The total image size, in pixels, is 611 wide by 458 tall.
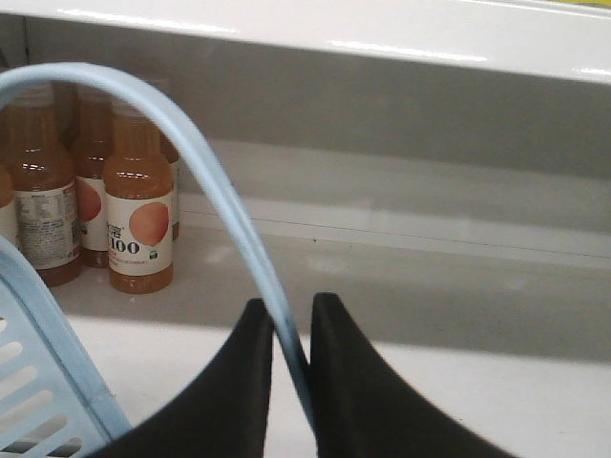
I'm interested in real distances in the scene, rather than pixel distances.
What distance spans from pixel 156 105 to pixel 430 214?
21.47 inches

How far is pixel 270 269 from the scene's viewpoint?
4.26 inches

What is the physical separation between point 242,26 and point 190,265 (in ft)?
1.220

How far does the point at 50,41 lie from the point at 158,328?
346 millimetres

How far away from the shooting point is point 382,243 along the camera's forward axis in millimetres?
622

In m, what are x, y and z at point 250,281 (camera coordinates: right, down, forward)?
(-0.049, 0.082, 0.530)

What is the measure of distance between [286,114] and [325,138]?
5.7cm

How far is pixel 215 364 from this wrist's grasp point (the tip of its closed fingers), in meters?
0.040

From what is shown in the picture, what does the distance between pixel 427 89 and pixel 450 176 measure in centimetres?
11.8

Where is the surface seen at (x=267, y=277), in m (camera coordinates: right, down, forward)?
(-0.006, 0.016, 0.107)

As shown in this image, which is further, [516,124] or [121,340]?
[516,124]

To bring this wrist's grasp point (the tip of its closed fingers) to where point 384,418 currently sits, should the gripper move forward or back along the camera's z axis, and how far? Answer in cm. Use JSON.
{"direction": "back", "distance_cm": 5.4}

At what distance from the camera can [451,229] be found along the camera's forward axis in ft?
2.020

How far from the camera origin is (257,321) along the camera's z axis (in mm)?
99

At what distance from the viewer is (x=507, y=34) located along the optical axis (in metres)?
0.205

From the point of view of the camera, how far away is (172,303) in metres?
0.469

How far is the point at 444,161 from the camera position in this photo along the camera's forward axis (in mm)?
587

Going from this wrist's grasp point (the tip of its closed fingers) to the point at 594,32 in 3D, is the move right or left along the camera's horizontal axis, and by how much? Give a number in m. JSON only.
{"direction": "right", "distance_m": 0.135}

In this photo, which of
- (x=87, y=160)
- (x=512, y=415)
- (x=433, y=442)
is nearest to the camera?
(x=433, y=442)

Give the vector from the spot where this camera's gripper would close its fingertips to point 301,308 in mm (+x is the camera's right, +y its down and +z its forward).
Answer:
(8, 76, 380)

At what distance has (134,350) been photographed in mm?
406

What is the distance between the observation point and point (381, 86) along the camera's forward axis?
21.52 inches

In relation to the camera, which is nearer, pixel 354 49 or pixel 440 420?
pixel 440 420

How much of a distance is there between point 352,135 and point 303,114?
0.067 m

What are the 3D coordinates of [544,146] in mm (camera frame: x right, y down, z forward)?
(304, -76, 571)

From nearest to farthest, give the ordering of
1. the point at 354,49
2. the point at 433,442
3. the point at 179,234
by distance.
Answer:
1. the point at 433,442
2. the point at 354,49
3. the point at 179,234

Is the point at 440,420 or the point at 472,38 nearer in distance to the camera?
the point at 440,420
